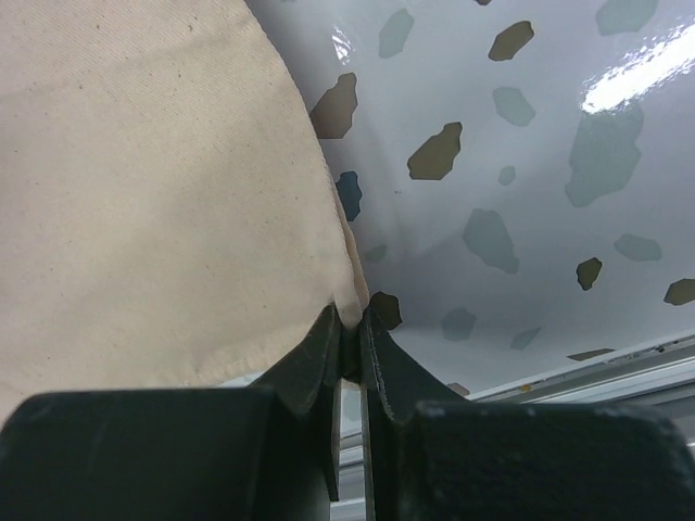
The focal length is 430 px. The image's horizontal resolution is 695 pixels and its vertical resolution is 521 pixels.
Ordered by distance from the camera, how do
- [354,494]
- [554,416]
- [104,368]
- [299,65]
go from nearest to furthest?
[554,416]
[299,65]
[104,368]
[354,494]

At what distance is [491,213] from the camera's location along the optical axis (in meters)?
0.119

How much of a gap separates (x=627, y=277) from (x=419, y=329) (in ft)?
0.210

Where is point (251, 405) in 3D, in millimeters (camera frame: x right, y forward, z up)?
(-8, 33, -11)

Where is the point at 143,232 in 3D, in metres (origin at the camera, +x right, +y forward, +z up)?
(-0.074, 0.148, 0.012)

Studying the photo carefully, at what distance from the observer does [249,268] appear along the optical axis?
5.72 inches

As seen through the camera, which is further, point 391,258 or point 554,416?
point 391,258

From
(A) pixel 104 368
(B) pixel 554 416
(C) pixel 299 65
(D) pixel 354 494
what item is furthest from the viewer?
(D) pixel 354 494

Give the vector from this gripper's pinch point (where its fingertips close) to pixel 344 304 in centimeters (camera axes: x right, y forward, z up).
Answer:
(-0.2, -1.3, 0.6)

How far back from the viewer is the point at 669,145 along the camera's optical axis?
98mm

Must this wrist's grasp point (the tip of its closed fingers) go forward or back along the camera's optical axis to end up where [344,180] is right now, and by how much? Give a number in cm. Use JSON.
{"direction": "back", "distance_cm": 2.1}

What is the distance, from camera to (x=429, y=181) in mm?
120

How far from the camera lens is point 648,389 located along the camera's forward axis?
0.130m

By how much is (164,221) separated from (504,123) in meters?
0.111

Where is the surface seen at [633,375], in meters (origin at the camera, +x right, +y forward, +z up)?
(0.085, 0.130, -0.033)

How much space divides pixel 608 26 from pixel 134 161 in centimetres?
13.7

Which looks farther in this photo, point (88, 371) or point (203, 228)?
point (88, 371)

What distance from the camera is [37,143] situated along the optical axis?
0.145 m

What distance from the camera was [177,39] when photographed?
12.0 centimetres

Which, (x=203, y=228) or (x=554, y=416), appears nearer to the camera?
(x=554, y=416)

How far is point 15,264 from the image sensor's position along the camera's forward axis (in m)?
0.166

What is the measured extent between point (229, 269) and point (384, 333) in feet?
0.204

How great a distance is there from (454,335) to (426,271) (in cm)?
2.6

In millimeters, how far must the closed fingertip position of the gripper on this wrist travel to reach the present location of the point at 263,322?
33

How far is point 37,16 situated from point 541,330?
0.181 m

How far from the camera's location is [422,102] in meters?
0.110

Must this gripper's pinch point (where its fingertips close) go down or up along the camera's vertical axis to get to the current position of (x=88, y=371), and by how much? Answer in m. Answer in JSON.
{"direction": "down", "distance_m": 0.028}
